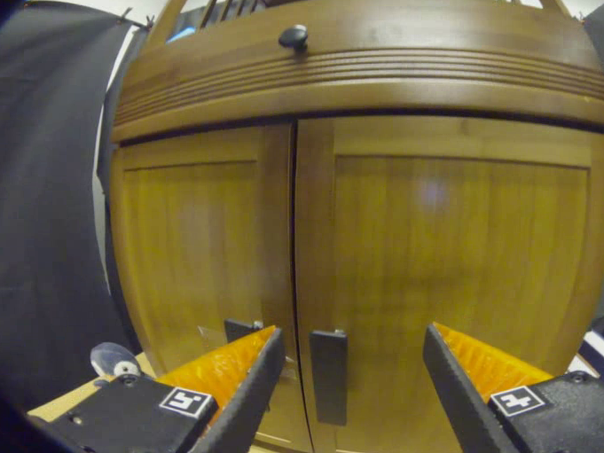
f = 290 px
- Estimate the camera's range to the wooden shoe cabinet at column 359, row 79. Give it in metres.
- approx. 0.186 metres
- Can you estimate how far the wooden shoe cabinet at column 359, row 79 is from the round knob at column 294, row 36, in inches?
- approx. 2.9 inches
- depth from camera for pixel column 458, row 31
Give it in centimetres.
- approx. 15.1 centimetres
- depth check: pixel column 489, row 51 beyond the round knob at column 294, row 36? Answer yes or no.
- no
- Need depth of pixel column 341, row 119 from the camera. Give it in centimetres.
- approx. 20.1 centimetres
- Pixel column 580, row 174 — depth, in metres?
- approx. 0.132 metres
